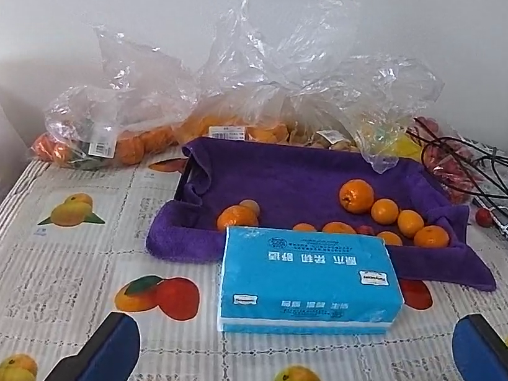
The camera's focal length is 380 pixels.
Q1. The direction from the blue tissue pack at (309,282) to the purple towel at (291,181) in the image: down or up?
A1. up

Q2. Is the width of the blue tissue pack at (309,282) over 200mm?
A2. no

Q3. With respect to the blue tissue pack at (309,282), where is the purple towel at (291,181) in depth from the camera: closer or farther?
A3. farther

